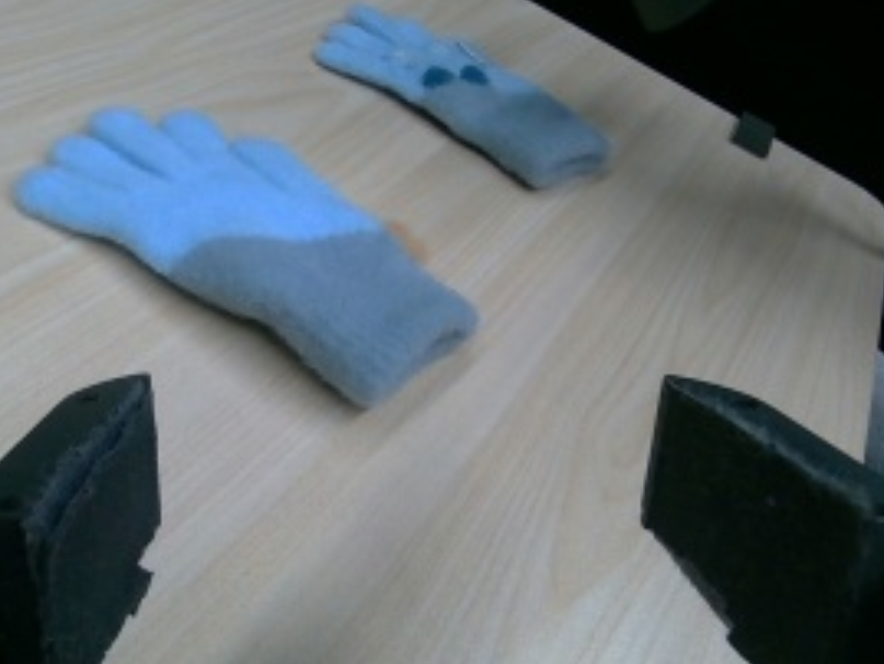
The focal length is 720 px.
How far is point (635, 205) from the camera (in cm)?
30.3
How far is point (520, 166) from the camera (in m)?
0.28
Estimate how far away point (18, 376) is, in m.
0.17
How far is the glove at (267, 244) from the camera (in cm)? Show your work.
Physical span: about 13.4 cm
Opposite edges: (75, 134), (451, 351)
Span in the image = sqrt((451 - 75)^2 + (351 - 134)^2) = 434 px
Depth = focal length * physical span / span in the image = 720 * 13.4 / 434 = 22.2 cm
